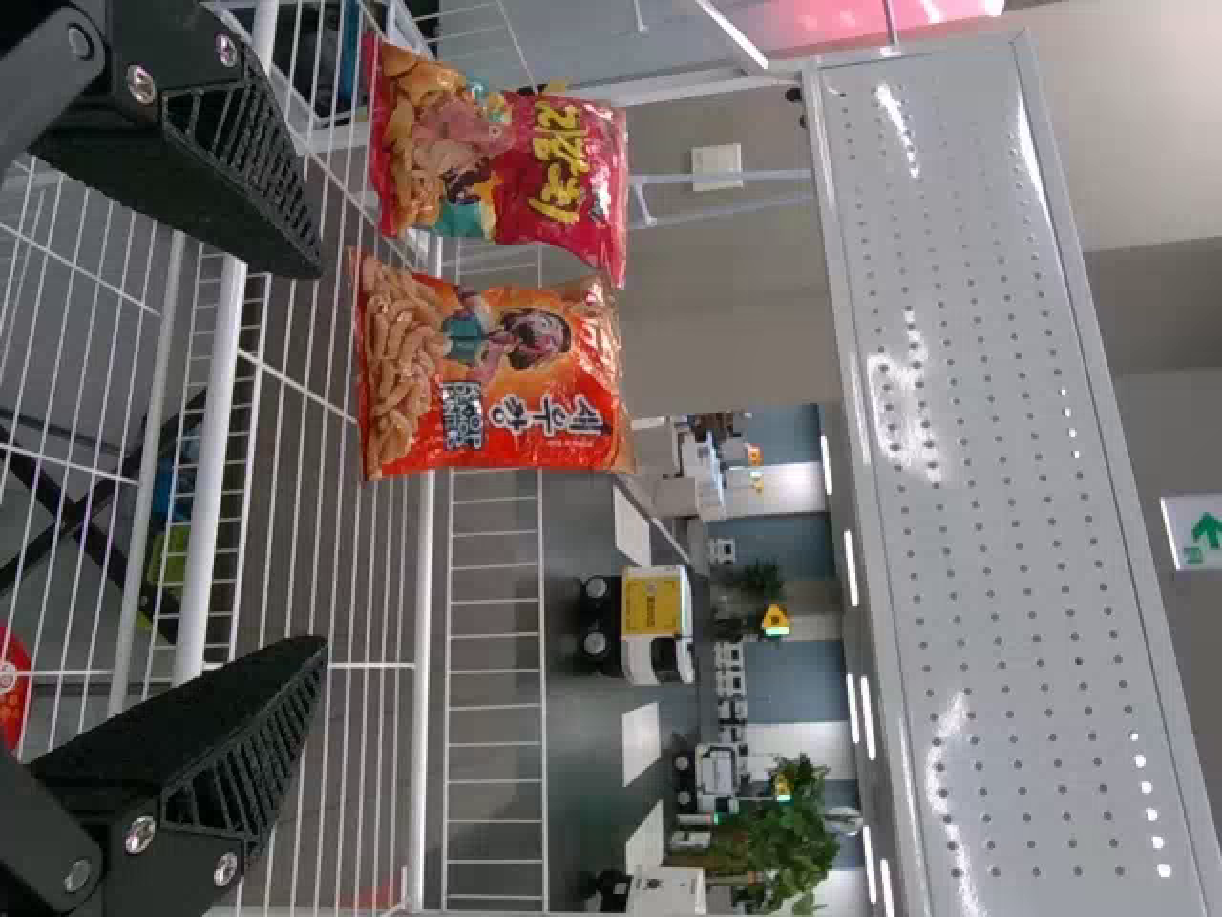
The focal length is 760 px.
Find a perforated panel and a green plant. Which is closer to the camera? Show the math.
Perforated panel: at (1032, 478), depth: about 54.3 cm
Green plant: at (774, 841), depth: about 692.7 cm
Comparison: 54.3 < 692.7
Closer: perforated panel
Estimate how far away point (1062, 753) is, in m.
0.49
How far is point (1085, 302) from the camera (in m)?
0.57
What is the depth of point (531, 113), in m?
0.61
